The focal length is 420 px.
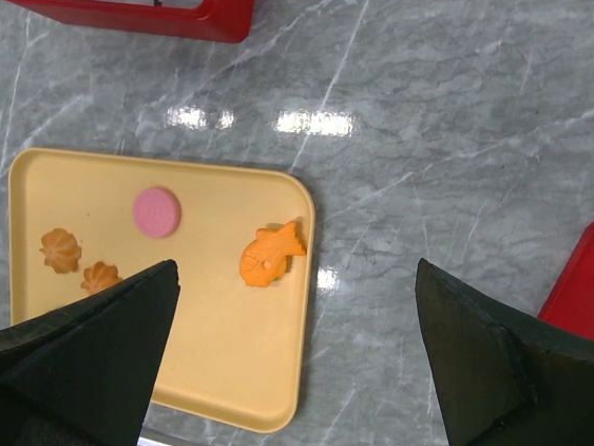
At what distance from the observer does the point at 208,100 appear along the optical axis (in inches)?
13.61

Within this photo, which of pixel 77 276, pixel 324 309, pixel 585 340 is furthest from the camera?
pixel 77 276

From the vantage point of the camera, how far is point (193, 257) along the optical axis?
0.364m

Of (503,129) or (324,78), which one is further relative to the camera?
(324,78)

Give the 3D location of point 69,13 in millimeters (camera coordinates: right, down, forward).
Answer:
(-182, -167, 332)

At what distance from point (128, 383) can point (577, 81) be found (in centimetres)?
30.8

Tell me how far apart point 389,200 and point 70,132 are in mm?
302

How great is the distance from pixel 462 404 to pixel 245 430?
31.7 centimetres

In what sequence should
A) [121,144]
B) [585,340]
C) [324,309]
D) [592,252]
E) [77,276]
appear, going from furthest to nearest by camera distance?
[77,276]
[121,144]
[324,309]
[592,252]
[585,340]

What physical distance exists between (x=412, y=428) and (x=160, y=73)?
0.359 metres

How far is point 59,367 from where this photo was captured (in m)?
0.082

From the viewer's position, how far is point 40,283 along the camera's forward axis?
42.1 cm

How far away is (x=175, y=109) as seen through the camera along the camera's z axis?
1.167 feet

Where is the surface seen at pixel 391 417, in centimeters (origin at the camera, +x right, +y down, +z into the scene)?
(7.6, 15.6, 32.9)

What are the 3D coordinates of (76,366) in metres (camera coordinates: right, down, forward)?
(-0.046, 0.030, 0.088)

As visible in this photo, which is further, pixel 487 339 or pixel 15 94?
pixel 15 94

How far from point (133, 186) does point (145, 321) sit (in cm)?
27.9

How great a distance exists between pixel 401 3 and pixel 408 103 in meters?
0.070

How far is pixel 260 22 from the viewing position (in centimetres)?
32.5

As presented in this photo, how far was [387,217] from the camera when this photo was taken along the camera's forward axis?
1.024 feet

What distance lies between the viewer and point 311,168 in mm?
326

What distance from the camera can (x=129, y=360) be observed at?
112mm
